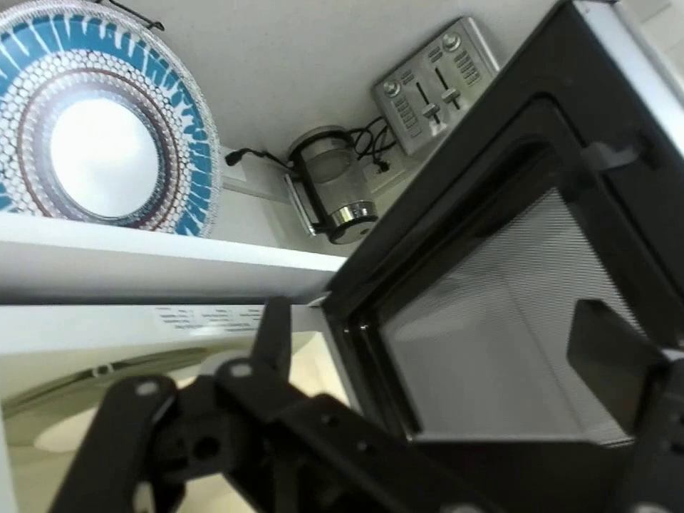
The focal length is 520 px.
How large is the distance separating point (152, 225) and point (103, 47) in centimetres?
26.7

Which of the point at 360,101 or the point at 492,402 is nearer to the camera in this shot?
the point at 492,402

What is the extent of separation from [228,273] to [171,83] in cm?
53.2

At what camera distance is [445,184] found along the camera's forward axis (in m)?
0.348

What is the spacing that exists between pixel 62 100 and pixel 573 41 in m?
0.683

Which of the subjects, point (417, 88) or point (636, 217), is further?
point (417, 88)

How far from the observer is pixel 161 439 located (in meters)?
0.096

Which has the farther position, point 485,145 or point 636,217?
point 485,145

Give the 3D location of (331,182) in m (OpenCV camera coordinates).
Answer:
(-0.025, -0.176, 1.232)

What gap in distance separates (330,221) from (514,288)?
33.92 inches

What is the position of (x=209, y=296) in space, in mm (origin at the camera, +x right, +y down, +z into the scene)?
(-120, 36, 469)

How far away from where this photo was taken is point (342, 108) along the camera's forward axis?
1194 mm

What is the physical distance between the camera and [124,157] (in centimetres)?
79.1

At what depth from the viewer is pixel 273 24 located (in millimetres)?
890

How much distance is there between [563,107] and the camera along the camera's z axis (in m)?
0.259

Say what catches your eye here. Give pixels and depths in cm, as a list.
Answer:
- microwave door (504,350): 38.5 cm
- kettle (333,179): 123.8 cm

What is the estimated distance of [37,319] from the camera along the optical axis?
314 millimetres

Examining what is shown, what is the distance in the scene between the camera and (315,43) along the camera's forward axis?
0.970m
